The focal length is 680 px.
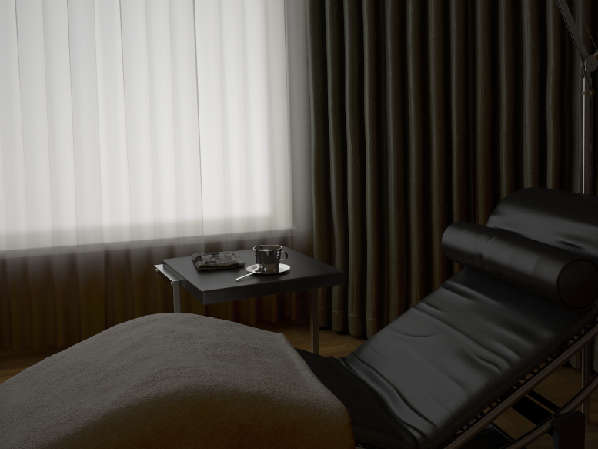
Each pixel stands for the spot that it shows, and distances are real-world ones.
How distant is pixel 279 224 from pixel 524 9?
1.47 m

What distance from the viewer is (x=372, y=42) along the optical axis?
116 inches

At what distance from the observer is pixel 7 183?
2.92 m

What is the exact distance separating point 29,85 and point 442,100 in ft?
5.85

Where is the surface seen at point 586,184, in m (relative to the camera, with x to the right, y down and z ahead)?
(0.93, -0.13, 2.21)

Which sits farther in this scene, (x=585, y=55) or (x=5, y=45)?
(x=5, y=45)

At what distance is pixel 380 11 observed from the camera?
2.98 m

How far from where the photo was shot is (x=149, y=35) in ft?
9.77

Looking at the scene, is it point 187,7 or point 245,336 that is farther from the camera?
point 187,7

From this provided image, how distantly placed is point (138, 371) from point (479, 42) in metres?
1.99

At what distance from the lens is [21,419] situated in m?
1.51

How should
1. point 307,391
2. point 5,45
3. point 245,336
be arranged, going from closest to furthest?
point 307,391, point 245,336, point 5,45

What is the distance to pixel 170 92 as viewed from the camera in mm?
3071

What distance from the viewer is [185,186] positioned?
3142mm

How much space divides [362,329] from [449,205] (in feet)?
2.31

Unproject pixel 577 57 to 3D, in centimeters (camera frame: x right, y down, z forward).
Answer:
(107, -64, 260)

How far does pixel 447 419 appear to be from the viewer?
63.3 inches

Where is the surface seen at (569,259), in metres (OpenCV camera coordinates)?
(0.63, 0.08, 1.63)

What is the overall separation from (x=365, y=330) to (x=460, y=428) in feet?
5.34

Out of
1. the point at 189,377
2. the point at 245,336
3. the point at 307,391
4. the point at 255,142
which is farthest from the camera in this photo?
the point at 255,142

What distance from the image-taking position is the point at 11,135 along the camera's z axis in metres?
2.90

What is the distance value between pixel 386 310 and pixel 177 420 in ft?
6.25

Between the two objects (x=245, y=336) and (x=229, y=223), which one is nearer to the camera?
(x=245, y=336)
